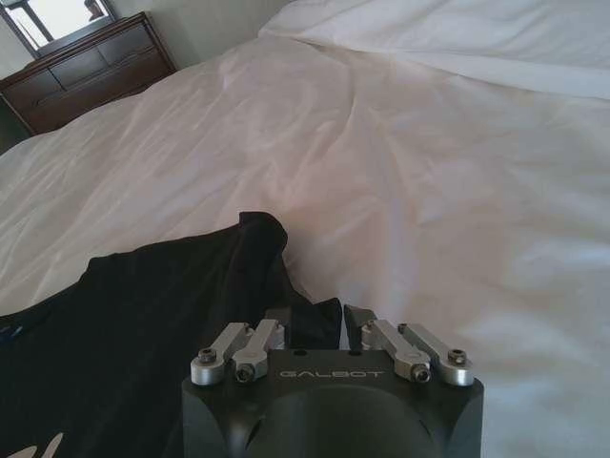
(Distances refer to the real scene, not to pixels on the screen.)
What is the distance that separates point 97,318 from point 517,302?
1.095ft

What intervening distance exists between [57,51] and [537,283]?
311.1 centimetres

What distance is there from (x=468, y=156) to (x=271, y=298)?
0.677 feet

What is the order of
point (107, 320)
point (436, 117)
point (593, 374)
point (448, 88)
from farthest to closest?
point (448, 88) > point (436, 117) > point (107, 320) > point (593, 374)

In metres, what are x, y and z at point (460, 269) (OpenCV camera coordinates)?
(0.102, 0.024, 0.239)

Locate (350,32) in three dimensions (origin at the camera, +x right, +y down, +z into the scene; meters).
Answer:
(0.099, -0.398, 0.745)

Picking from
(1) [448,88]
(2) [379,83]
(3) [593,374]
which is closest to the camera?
(3) [593,374]

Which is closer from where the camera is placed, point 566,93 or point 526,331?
point 526,331

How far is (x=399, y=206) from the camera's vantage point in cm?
30.1

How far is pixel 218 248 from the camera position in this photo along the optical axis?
356mm

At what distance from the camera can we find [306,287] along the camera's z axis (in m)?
0.280

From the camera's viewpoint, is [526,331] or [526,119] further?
[526,119]

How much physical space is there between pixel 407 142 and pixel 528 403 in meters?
0.251

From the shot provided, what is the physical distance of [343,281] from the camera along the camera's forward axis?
0.877 feet

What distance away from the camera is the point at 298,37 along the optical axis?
1.020 metres

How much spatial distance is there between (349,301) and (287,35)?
3.533 feet

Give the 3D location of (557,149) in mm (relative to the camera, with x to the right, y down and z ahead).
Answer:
(202, -65, 292)

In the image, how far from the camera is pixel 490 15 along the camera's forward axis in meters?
0.422

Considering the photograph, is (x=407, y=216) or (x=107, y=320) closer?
(x=407, y=216)

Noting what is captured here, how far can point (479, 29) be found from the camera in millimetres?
433

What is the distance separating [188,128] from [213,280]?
18.48 inches

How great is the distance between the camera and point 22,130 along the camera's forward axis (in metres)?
2.730

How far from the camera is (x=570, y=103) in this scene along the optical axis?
33.1 cm
